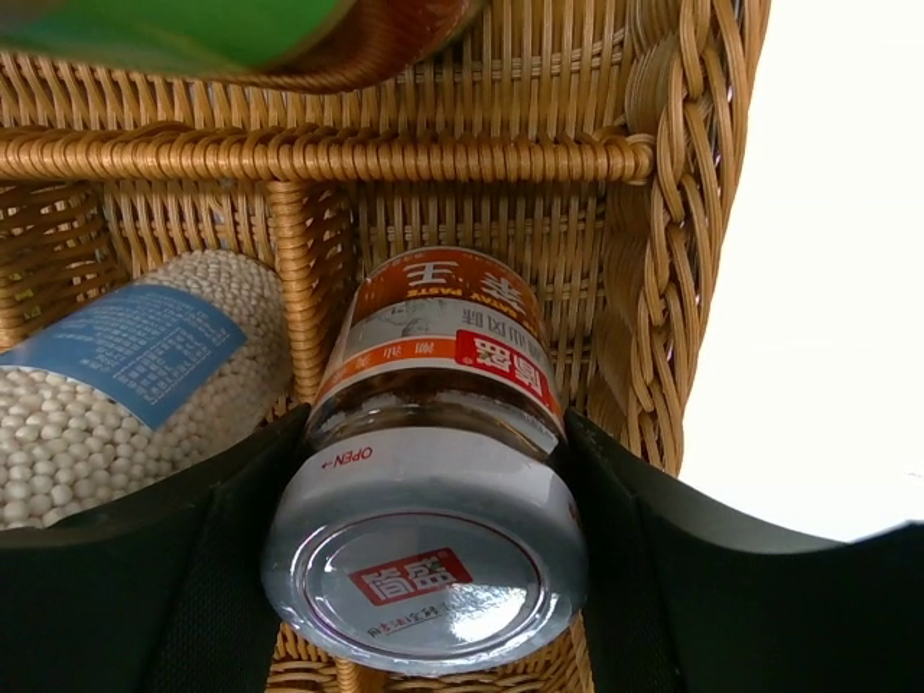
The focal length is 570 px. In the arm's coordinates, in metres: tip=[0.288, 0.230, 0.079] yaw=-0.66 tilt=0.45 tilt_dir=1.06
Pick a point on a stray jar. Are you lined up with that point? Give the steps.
Stray jar: pixel (425, 555)
Spot straight below the gripper: (438, 417)
Gap right in the image ~ 0.005 m, ignoring height (the point only appears left of the landing spot because of the viewpoint)
Gap up in the image ~ 0.010 m, ignoring height (the point only appears below the landing spot because of the viewpoint)
Image right, in the arm's axes = (cos(yaw), sin(yaw)) = (cos(-0.66), sin(-0.66)) = (0.790, -0.613)
Image up, in the arm's axes = (-sin(yaw), cos(yaw)) = (0.613, 0.790)
Move = gap right * image right + gap up * image up = 0.005 * (0.790, -0.613) + 0.010 * (0.613, 0.790) = (0.010, 0.005) m
Goal = tip + move = (0.288, 0.230) + (0.010, 0.005) = (0.298, 0.235) m
Length of the move = sqrt(0.010**2 + 0.005**2) = 0.011 m
Lined up (within 0.02 m)? 0.011 < 0.02, so yes
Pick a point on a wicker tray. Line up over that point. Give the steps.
Wicker tray: pixel (569, 143)
Spot straight below the gripper: (438, 417)
Gap right in the image ~ 0.030 m
Gap up in the image ~ 0.068 m
Image right, in the arm's axes = (cos(yaw), sin(yaw)) = (cos(-0.66), sin(-0.66)) = (0.790, -0.613)
Image up, in the arm's axes = (-sin(yaw), cos(yaw)) = (0.613, 0.790)
Move = gap right * image right + gap up * image up = 0.030 * (0.790, -0.613) + 0.068 * (0.613, 0.790) = (0.065, 0.035) m
Goal = tip + move = (0.288, 0.230) + (0.065, 0.035) = (0.353, 0.265) m
Length of the move = sqrt(0.065**2 + 0.035**2) = 0.074 m
Lined up before moving (within 0.02 m)? 0.074 >= 0.02, so no
